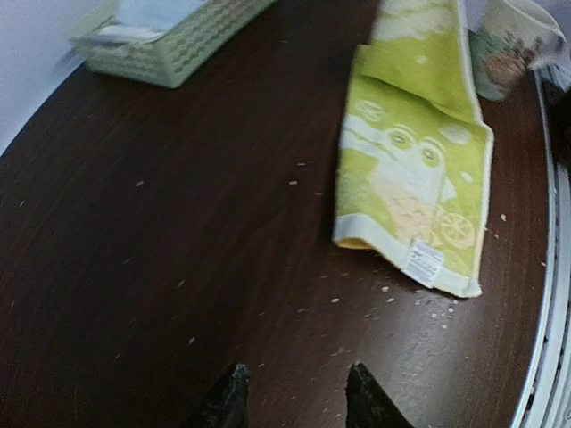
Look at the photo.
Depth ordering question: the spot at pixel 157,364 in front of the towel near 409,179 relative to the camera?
yes
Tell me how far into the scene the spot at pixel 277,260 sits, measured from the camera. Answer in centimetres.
23.9 centimetres
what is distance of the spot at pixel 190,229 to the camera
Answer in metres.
0.249 metres
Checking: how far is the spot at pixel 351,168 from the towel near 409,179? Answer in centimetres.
5.9 centimetres
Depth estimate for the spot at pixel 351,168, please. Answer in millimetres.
248 millimetres
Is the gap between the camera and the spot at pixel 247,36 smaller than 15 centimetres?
no
